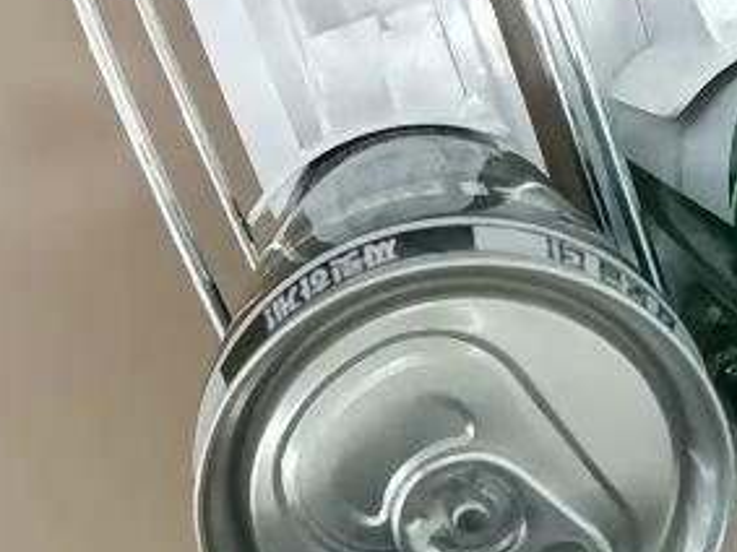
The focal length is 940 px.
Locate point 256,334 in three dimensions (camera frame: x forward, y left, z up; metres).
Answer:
(0.086, 0.010, -0.005)

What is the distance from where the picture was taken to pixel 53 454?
24.7 centimetres

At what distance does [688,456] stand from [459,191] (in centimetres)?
3.6

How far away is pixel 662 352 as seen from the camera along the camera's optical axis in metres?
0.085

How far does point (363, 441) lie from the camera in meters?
0.088

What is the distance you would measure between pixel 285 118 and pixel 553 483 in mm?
145

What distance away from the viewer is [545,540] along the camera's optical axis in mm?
89

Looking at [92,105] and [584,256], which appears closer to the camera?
[584,256]

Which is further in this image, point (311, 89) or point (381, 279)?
point (311, 89)

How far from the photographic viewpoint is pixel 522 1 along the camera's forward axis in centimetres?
20.8

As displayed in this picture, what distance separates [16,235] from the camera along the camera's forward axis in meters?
0.229

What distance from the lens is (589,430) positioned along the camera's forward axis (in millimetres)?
87

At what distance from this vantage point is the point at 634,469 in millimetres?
88

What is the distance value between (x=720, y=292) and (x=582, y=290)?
0.323 feet

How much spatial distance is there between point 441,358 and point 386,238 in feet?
0.040

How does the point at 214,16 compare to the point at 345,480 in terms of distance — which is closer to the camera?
the point at 345,480

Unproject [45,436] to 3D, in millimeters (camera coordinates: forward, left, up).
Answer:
(245, 89, -41)

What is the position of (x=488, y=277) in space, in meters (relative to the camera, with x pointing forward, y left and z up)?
(0.084, -0.011, 0.000)

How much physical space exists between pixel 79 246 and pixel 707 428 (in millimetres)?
180

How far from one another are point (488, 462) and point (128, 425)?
0.177 metres

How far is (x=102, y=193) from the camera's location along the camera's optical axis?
0.227 metres
